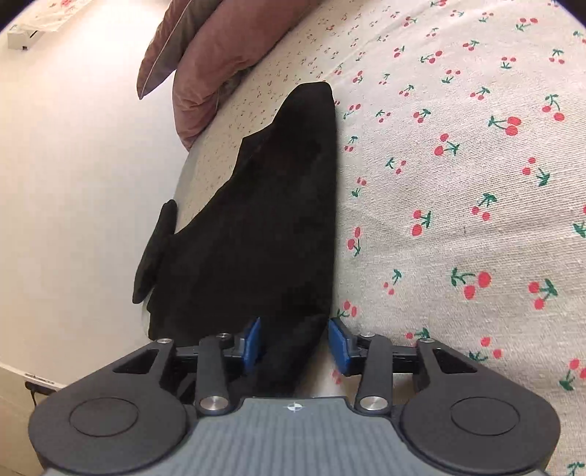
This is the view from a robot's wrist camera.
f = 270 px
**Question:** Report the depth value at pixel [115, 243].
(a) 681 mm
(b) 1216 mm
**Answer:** (b)

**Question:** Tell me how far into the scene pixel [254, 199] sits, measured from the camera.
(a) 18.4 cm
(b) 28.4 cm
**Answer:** (b)

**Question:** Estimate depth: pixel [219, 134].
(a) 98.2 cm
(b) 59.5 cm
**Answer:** (b)

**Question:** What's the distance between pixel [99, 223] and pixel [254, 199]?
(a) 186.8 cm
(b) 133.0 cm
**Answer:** (b)

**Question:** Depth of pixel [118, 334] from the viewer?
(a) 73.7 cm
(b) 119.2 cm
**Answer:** (b)

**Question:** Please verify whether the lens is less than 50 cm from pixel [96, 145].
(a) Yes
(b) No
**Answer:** (b)

